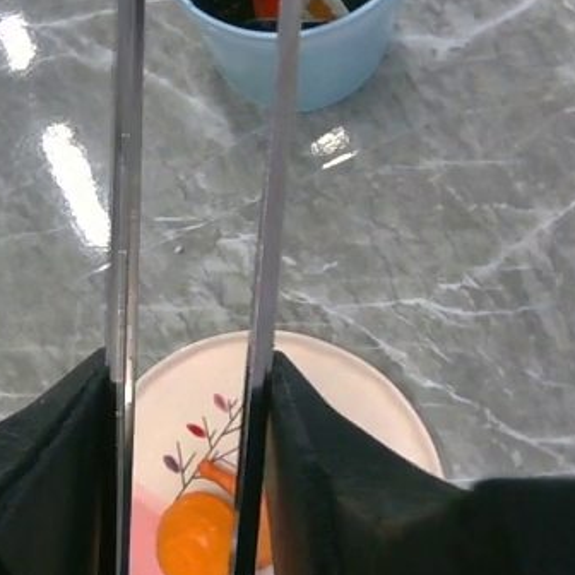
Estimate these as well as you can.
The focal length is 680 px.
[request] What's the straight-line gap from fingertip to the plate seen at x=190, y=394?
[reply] about 25.9 cm
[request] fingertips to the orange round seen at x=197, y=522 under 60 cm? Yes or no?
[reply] yes
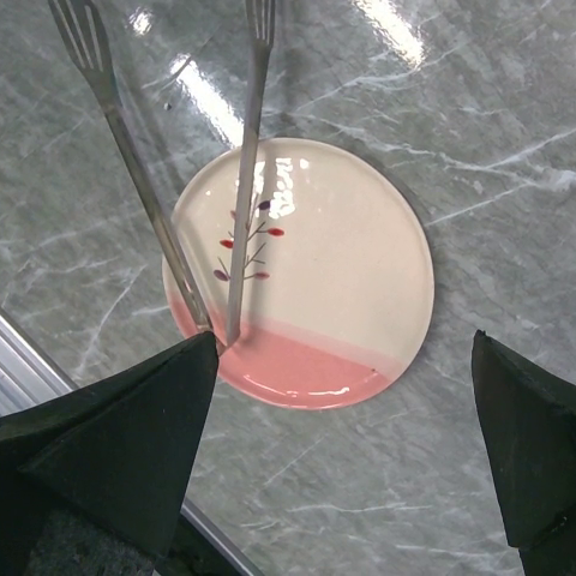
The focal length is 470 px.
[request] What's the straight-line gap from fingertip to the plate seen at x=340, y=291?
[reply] about 20.3 cm
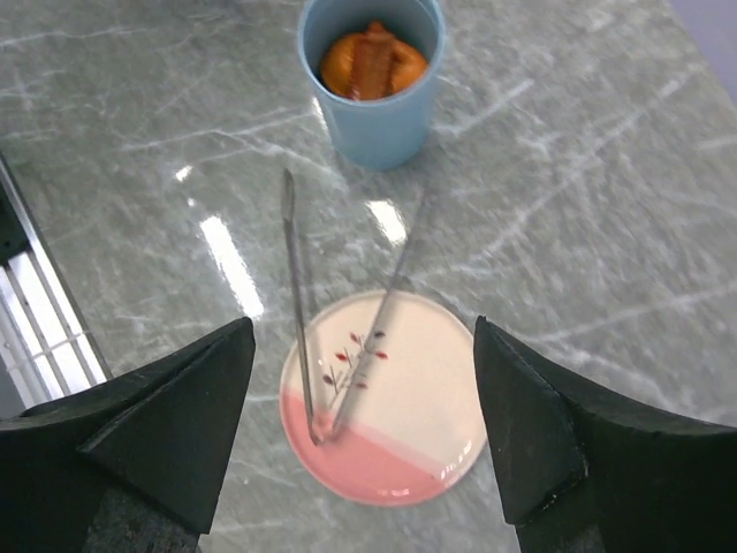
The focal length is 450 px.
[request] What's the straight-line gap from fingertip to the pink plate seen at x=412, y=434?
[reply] about 33.2 cm
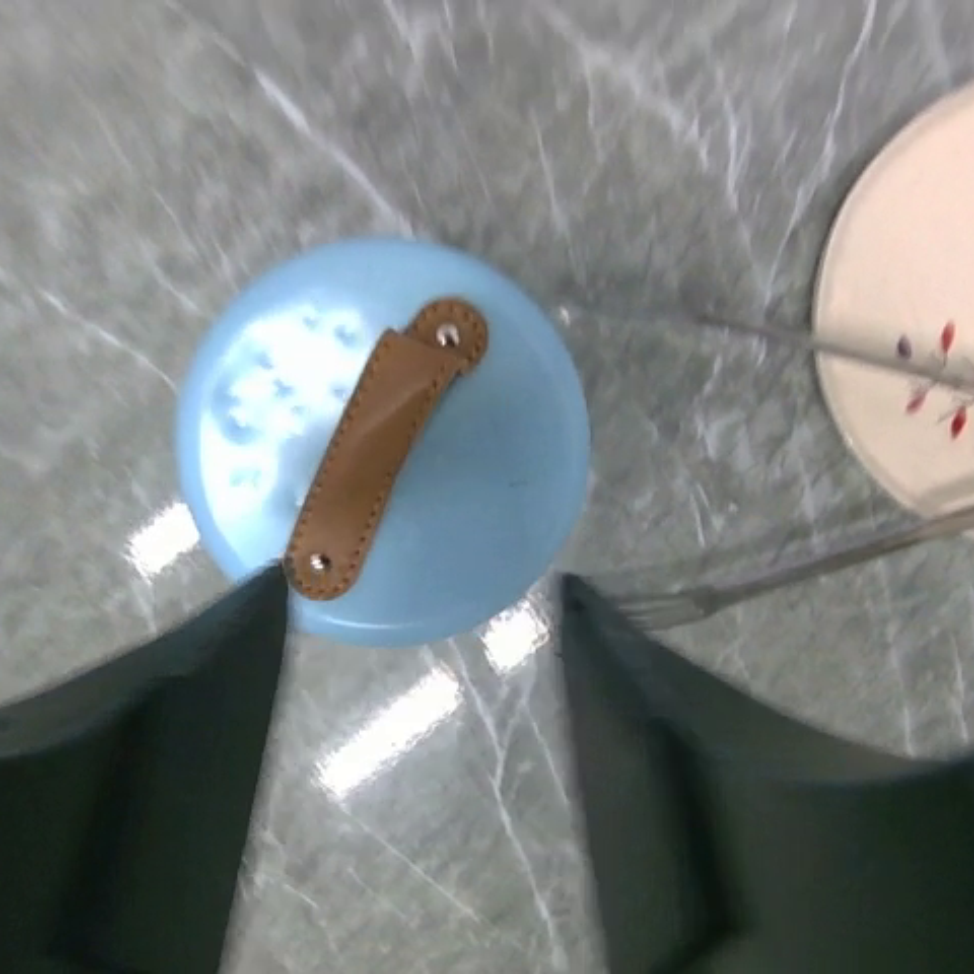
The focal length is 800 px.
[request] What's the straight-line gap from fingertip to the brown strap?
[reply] about 5.8 cm
